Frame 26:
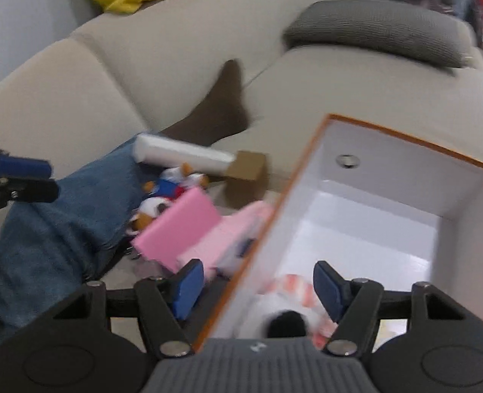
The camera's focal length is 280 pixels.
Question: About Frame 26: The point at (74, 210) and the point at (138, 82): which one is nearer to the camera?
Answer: point at (74, 210)

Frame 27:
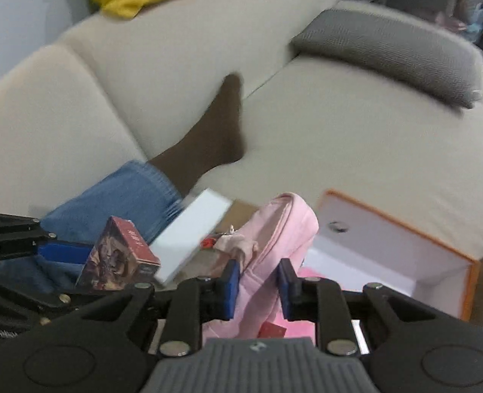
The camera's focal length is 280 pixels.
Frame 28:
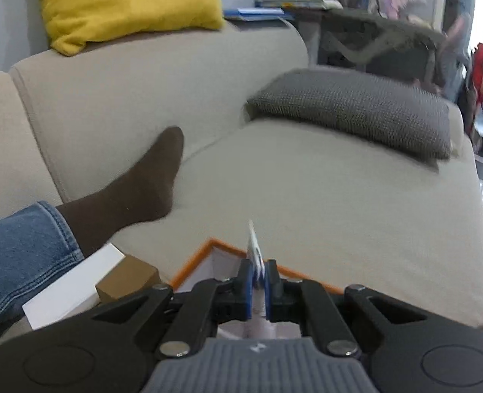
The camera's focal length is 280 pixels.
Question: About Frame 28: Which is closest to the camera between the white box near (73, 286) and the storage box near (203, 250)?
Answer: storage box

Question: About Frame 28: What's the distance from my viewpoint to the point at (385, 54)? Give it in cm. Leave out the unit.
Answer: 101.6

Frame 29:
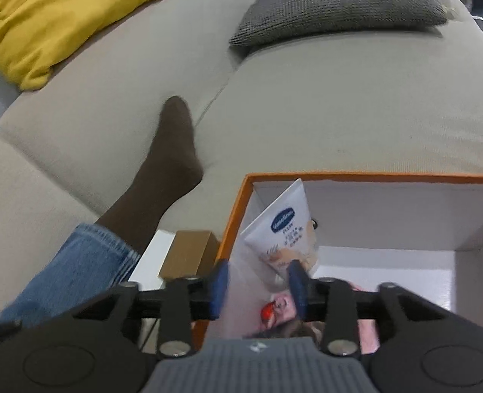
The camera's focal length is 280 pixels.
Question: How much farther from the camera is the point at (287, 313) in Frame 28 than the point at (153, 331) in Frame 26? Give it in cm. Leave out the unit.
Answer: 2.5

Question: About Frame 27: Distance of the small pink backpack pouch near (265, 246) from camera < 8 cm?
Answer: no

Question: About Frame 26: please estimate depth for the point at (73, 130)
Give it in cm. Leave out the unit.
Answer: 39.7

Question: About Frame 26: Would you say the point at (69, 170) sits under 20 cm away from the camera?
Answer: no

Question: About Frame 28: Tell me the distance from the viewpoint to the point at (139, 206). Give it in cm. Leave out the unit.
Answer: 41.5

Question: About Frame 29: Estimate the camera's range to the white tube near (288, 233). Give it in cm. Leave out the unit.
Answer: 19.7

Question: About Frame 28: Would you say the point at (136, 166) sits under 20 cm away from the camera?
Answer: no

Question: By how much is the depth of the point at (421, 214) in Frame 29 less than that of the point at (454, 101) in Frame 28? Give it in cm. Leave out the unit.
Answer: 87.0

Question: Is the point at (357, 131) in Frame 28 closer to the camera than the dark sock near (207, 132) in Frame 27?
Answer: no

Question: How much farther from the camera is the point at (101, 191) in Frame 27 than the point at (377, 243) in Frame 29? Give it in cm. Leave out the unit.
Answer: 13.5

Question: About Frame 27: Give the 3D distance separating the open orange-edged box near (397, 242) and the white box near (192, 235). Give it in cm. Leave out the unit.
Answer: 27.9

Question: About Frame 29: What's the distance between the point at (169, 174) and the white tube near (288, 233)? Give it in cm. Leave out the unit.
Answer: 26.6

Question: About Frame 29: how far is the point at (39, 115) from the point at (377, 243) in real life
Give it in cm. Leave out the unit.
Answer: 51.6

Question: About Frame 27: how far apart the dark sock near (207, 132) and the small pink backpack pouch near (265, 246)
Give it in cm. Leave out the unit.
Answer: 40.4

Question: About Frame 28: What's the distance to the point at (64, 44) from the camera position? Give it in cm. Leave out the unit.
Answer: 38.3

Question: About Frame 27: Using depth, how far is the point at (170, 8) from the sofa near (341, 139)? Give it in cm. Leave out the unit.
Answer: 42.2

